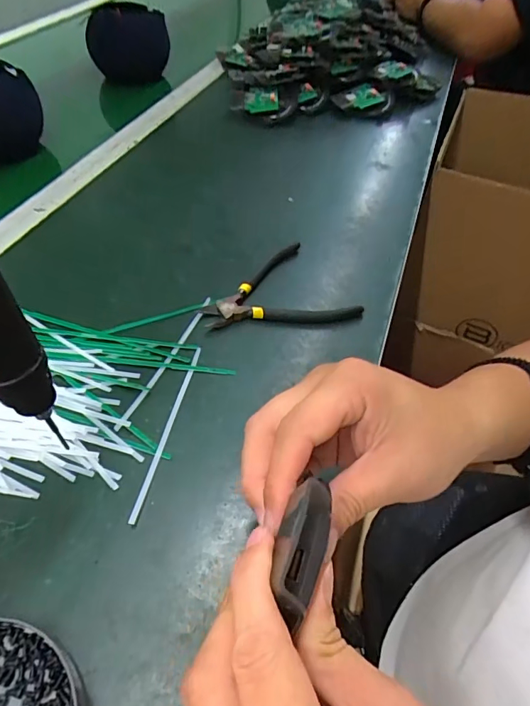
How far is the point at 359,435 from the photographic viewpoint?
9.09 inches

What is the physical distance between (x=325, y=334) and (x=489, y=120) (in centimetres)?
77.4

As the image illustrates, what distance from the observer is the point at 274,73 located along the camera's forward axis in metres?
0.73

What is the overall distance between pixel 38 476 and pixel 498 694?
1.023ft

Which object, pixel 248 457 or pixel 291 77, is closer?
pixel 248 457

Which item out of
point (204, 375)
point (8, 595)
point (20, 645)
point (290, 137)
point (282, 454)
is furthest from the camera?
point (290, 137)

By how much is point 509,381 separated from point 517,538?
12.6cm

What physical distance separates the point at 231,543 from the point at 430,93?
822 millimetres

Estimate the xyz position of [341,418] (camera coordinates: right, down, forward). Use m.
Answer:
(0.036, 0.031, 0.218)

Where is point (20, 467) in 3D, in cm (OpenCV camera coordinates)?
(-17.1, 8.0, 32.2)

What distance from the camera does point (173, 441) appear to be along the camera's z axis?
1.124 feet

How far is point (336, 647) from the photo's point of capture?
0.559ft

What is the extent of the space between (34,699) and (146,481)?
0.420 feet

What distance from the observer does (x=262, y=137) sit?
0.70 metres

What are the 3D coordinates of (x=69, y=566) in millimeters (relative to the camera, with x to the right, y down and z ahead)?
(-120, 132, 284)

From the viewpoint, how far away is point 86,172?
60.5 centimetres

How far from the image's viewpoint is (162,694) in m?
0.24

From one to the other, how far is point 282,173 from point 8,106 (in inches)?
15.10

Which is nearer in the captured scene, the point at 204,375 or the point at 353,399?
the point at 353,399

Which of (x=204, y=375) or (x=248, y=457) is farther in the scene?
(x=204, y=375)

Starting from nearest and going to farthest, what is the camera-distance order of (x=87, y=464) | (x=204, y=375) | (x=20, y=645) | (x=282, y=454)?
(x=282, y=454)
(x=20, y=645)
(x=87, y=464)
(x=204, y=375)

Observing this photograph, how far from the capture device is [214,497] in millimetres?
317

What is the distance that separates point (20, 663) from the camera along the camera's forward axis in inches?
9.48
